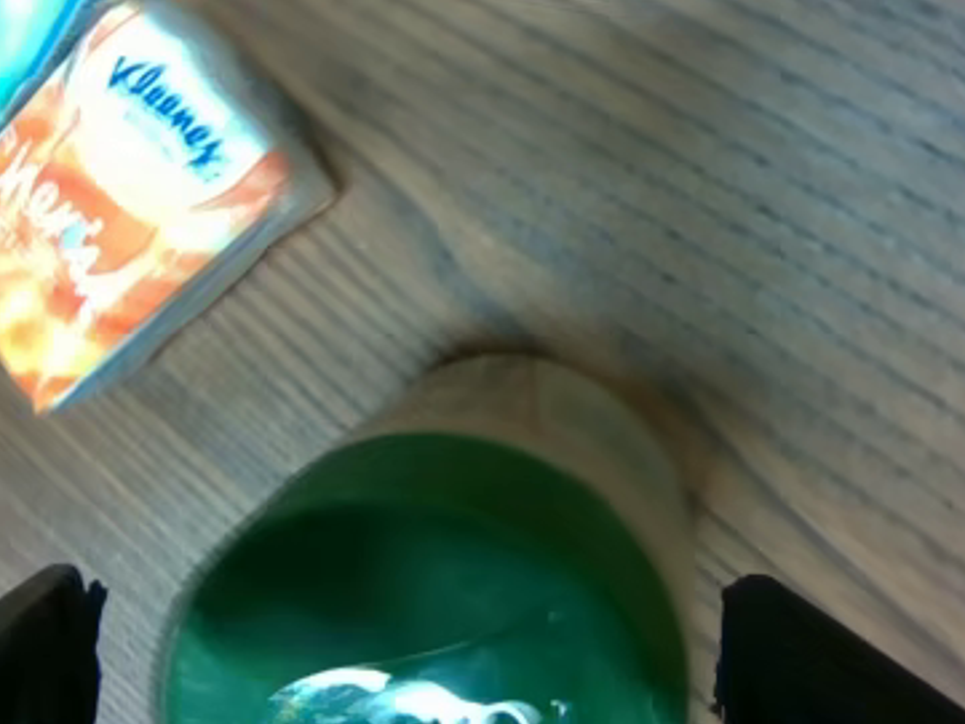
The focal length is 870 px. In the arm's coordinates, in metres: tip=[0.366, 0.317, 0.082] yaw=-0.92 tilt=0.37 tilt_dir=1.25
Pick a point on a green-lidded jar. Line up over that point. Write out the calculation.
Green-lidded jar: pixel (423, 637)
Spot straight below the gripper: (428, 616)
Gap right in the picture ≈ 0.002 m
Gap up in the picture ≈ 0.002 m
Picture right, in the arm's axes = (cos(yaw), sin(yaw)) = (cos(-0.92), sin(-0.92)) = (0.606, -0.796)
Picture up, in the arm's axes = (-sin(yaw), cos(yaw)) = (0.796, 0.606)
Move = gap right × picture right + gap up × picture up = 0.002 × (0.606, -0.796) + 0.002 × (0.796, 0.606) = (0.003, 0.000) m
Goal = tip + move = (0.366, 0.317) + (0.003, 0.000) = (0.369, 0.317) m
Length of the move = √(0.003² + 0.000²) = 0.003 m
Lined up already (within 0.02 m)? 0.003 < 0.02, so yes
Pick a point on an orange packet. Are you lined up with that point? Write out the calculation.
Orange packet: pixel (145, 180)
Spot straight below the gripper: (428, 616)
Gap right in the picture ≈ -0.066 m
Gap up in the picture ≈ 0.047 m
Picture right, in the arm's axes = (cos(yaw), sin(yaw)) = (cos(-0.92), sin(-0.92)) = (0.606, -0.796)
Picture up, in the arm's axes = (-sin(yaw), cos(yaw)) = (0.796, 0.606)
Move = gap right × picture right + gap up × picture up = -0.066 × (0.606, -0.796) + 0.047 × (0.796, 0.606) = (-0.003, 0.081) m
Goal = tip + move = (0.366, 0.317) + (-0.003, 0.081) = (0.363, 0.398) m
Length of the move = √((-0.003)² + 0.081²) = 0.081 m
Lined up (within 0.02 m)? 0.081 ≥ 0.02, so no
